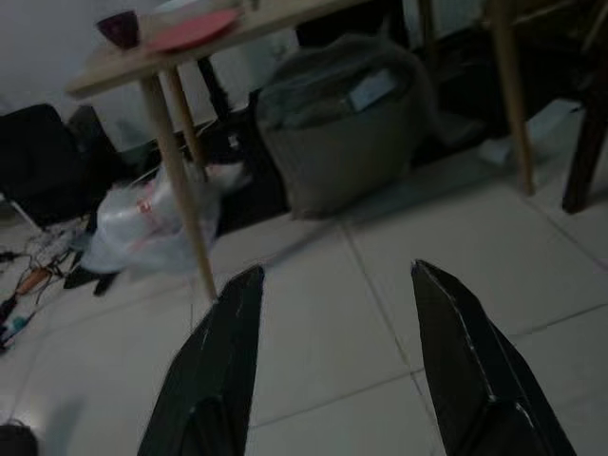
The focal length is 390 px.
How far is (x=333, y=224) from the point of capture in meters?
1.235

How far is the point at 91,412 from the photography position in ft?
3.086

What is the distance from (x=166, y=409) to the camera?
0.067 metres

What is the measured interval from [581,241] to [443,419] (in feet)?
3.542

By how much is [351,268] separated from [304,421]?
1.376 ft

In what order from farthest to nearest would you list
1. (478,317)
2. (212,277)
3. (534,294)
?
(212,277) > (534,294) > (478,317)

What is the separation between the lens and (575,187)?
0.983 m

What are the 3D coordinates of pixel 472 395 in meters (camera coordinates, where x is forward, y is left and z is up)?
(0.073, -0.031, -0.032)

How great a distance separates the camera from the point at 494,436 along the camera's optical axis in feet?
0.231

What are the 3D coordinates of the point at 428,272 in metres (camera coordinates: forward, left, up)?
(0.102, -0.032, -0.012)

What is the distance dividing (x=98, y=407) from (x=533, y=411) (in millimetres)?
1120

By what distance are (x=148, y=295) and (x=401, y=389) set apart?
808 millimetres

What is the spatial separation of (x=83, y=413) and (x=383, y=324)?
2.510 ft

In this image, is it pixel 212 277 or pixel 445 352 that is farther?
pixel 212 277

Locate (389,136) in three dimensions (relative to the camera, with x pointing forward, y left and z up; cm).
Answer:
(106.7, -22.2, 25.1)

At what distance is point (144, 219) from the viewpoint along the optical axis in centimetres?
121.5

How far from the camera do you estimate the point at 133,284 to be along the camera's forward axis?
1.269 meters

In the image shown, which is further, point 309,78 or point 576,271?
point 309,78

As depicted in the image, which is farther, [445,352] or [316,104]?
[316,104]

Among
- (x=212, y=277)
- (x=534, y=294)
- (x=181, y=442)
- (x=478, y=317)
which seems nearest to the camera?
(x=181, y=442)

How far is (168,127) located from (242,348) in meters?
0.888

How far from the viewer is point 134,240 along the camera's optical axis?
4.005ft

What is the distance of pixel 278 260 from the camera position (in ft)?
3.856
